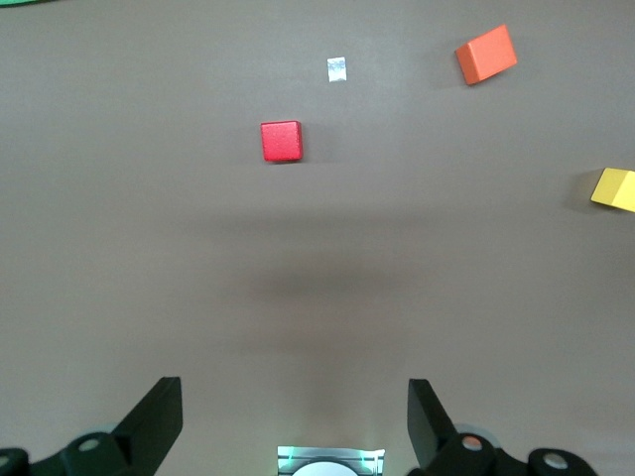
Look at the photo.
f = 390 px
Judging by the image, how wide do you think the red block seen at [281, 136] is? Approximately 5.3 centimetres.
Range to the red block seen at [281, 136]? Approximately 50.7 centimetres.
